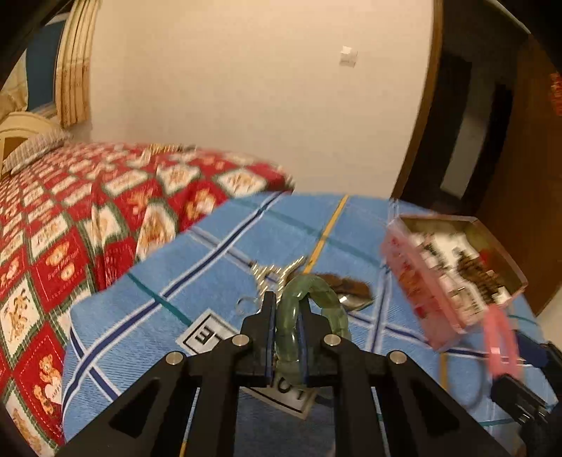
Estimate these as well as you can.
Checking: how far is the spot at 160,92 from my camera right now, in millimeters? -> About 1172 mm from the camera.
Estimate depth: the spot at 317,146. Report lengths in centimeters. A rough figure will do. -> That's 119 cm.
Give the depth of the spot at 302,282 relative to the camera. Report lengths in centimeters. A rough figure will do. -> It's about 13 cm away.
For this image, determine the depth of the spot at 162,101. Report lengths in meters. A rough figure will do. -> Its depth is about 1.22 m.
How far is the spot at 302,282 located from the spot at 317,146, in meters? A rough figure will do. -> It comes to 1.23 m.
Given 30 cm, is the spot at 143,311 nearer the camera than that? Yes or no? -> yes
